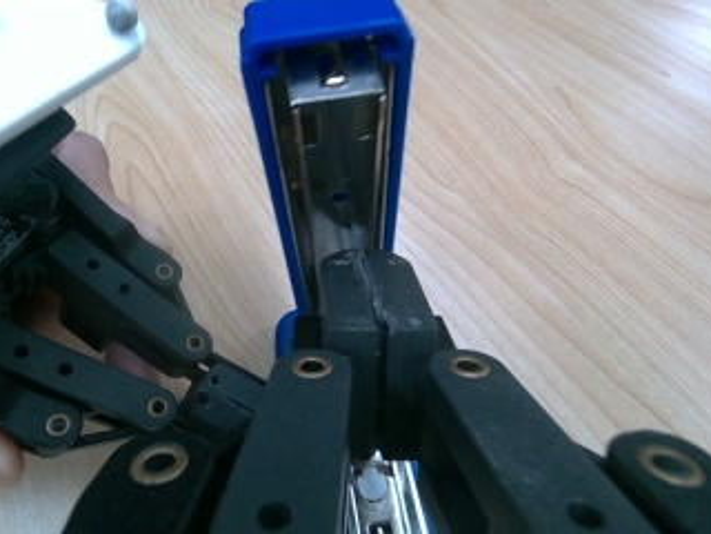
depth of point 472,277 About 205 mm from the camera.
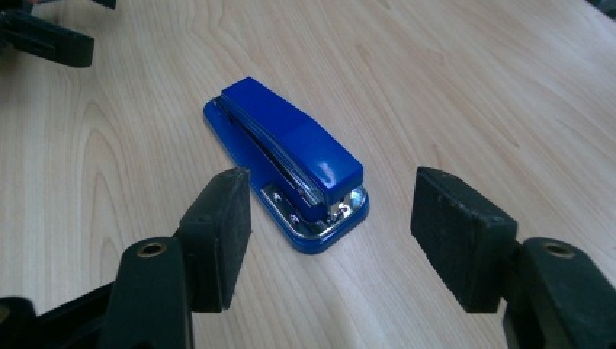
depth of point 433,313 About 175 mm from the camera.
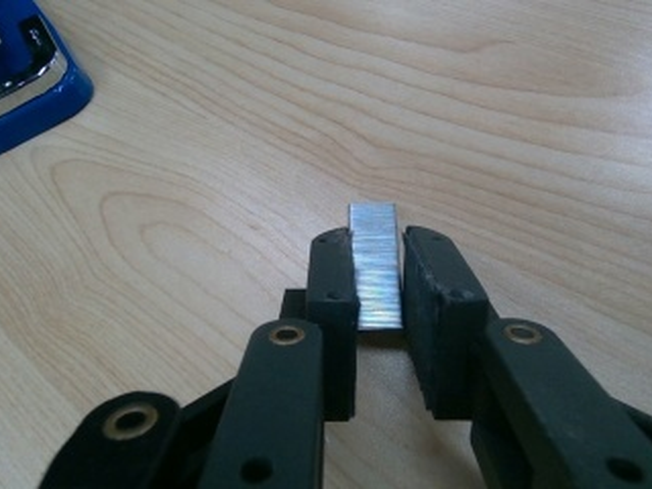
depth of point 202,47 About 187 mm from the camera.
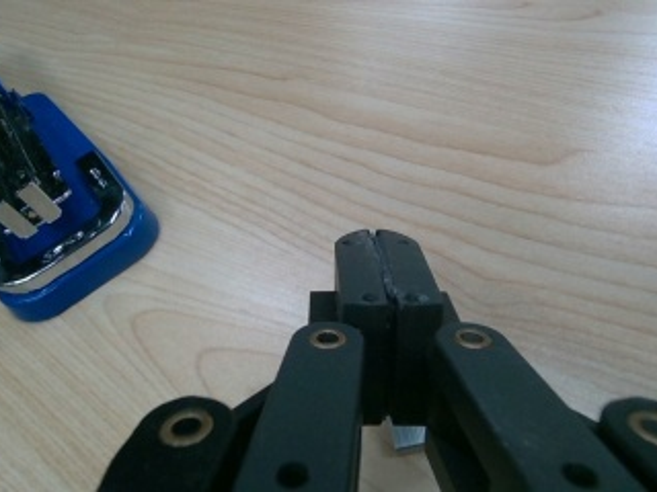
depth of point 571,134 About 165 mm from the camera.
